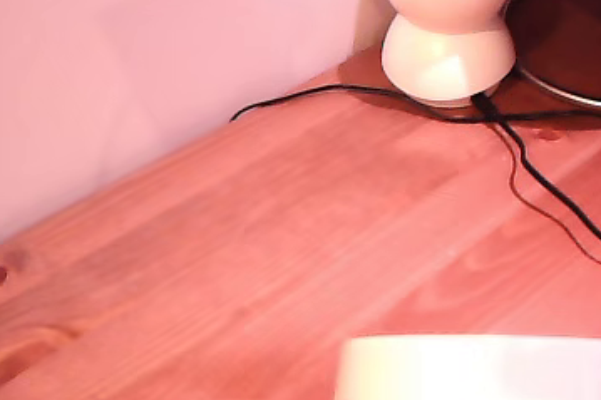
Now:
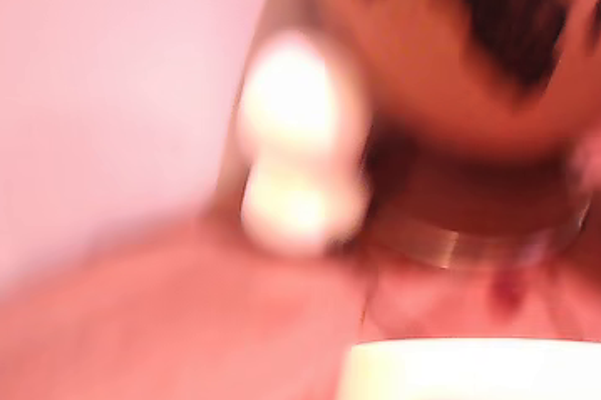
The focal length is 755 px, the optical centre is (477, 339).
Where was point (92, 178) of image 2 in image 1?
[233, 33]
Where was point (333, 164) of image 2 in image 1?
[479, 1]
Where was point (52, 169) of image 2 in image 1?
[193, 26]
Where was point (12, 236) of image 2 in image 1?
[162, 100]
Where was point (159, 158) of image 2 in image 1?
[297, 8]
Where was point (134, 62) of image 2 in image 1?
out of view
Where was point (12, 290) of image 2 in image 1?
[167, 156]
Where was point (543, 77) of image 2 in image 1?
out of view
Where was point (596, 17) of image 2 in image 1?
out of view
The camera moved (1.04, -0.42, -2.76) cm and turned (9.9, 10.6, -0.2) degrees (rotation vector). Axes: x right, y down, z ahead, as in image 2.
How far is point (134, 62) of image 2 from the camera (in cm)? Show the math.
In image 1: out of view, so can't triangulate
Depth by eye: about 42.8 cm
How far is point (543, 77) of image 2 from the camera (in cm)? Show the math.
In image 1: out of view, so can't triangulate
Depth by eye: about 40.9 cm
